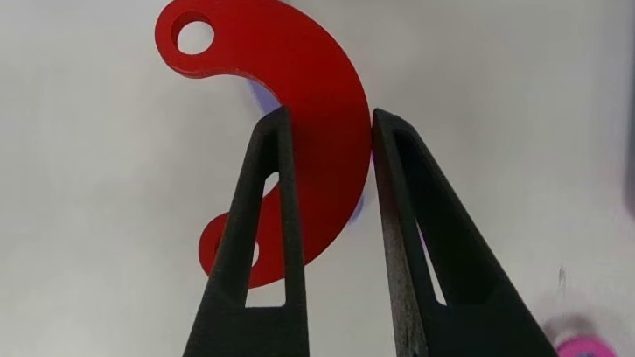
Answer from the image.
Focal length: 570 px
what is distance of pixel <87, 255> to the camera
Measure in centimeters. 20.0 centimetres
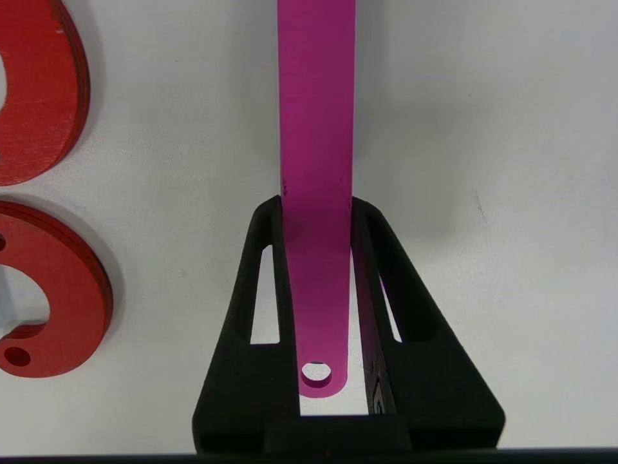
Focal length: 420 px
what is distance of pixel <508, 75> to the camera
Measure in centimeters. 12.4 centimetres
